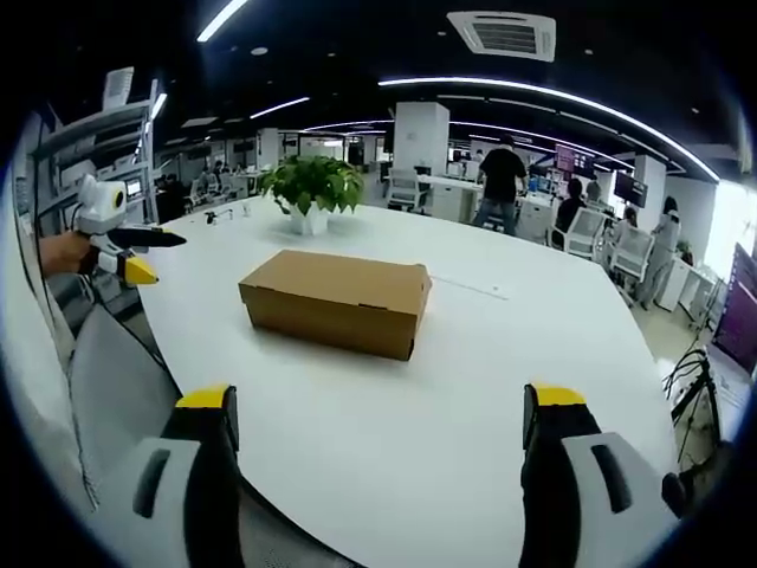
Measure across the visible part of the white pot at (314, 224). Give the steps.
Real span ≈ 13.4 cm
Edges: (291, 218), (327, 218)
Span in pixels = 327 − 291 = 36 px
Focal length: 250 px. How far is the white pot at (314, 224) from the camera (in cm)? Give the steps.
Depth = focal length × real span / span in pixels = 250 × 13.4 / 36 = 93.1 cm
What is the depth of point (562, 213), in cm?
207.4
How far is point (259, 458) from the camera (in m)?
0.205
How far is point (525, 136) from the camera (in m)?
4.797
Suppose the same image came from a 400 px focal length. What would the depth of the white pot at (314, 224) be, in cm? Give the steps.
Depth = focal length × real span / span in pixels = 400 × 13.4 / 36 = 148.9 cm
